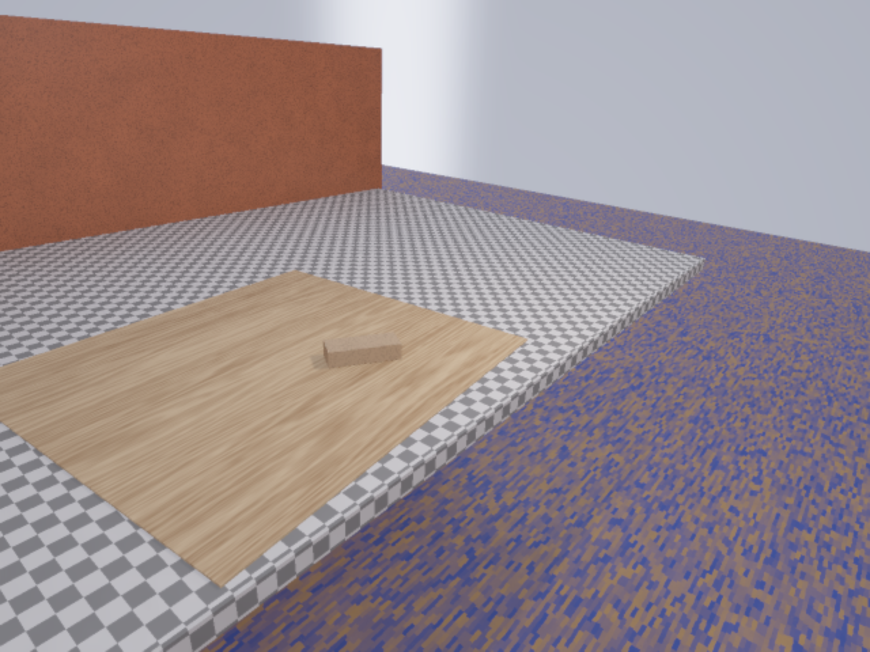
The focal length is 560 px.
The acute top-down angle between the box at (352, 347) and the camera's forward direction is 69°.
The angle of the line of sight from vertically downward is 66°.
